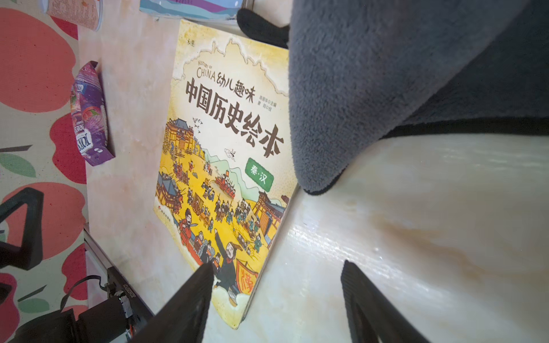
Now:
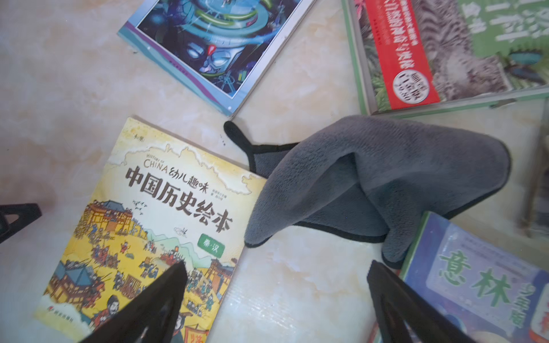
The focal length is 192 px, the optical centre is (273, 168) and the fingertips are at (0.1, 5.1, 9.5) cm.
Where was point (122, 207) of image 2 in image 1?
[186, 125]
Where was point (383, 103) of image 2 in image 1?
out of view
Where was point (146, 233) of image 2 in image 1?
[204, 153]
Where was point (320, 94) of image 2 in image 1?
out of view
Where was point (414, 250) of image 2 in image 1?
out of view
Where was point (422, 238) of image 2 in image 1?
out of view
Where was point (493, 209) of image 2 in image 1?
out of view
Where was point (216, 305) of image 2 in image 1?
[264, 249]
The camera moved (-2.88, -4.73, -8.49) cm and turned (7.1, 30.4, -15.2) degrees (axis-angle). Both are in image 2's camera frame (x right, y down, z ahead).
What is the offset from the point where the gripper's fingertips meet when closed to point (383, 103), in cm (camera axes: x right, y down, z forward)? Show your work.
Same point in image 1: out of view, so can't triangulate
Depth ≈ 20.8 cm
Right of the camera ≈ 11.9 cm
Down from the camera ≈ -6.6 cm
From the fingertips = (right, down, depth) - fingertips = (11.9, -6.6, 20.8) - (0.1, 5.1, 9.5) = (11.8, -11.7, 11.3) cm
Would closing now pinch that exact spot? no
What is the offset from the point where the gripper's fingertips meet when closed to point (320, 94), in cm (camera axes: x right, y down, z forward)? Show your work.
Same point in image 1: out of view, so can't triangulate
Depth ≈ 23.4 cm
Right of the camera ≈ 5.7 cm
Down from the camera ≈ -8.4 cm
From the fingertips = (right, down, depth) - fingertips = (5.7, -8.4, 23.4) - (0.1, 5.1, 9.5) = (5.6, -13.5, 13.9) cm
Would closing now pinch that exact spot? no
